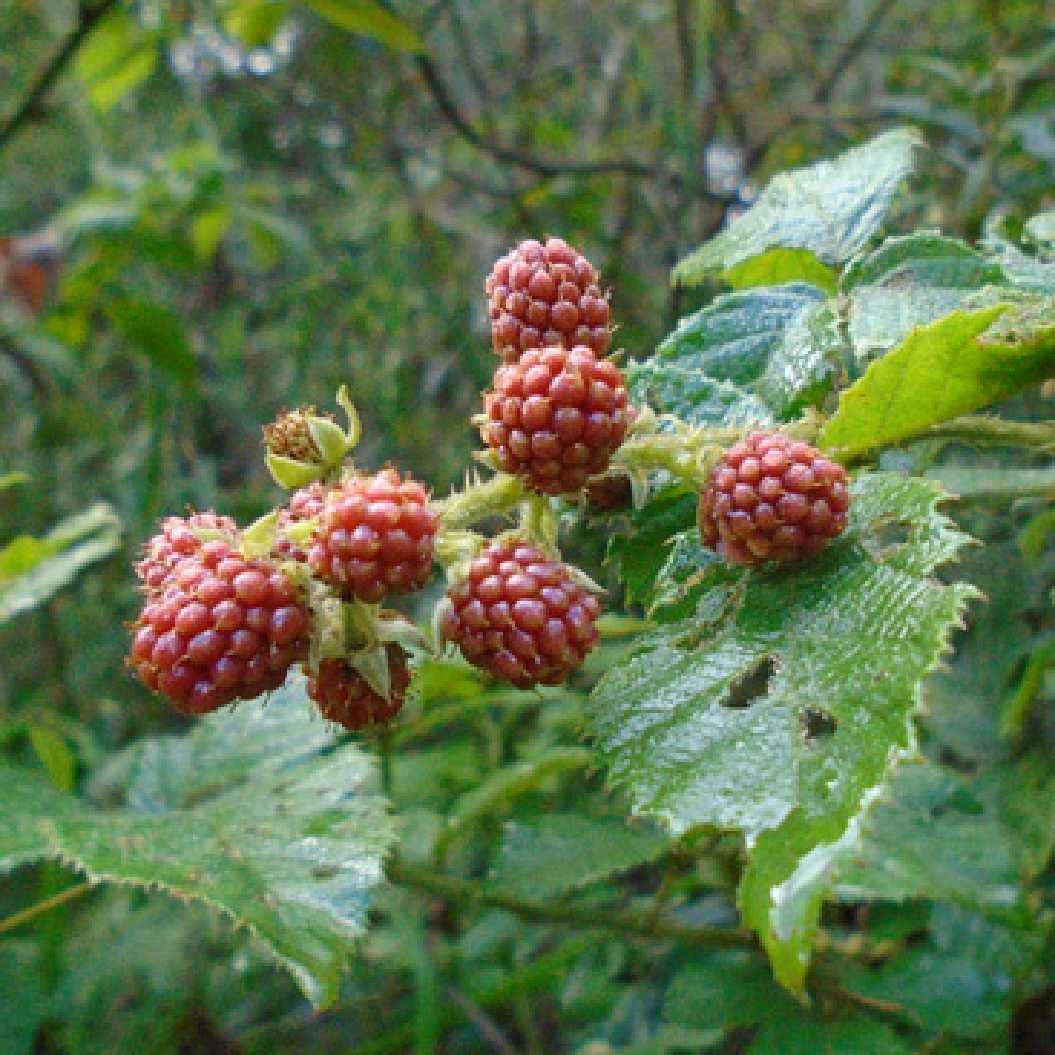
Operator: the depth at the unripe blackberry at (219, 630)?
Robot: about 11.7 centimetres
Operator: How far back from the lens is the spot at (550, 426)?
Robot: about 11.9 centimetres
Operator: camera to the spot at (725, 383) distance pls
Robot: about 13.8 centimetres
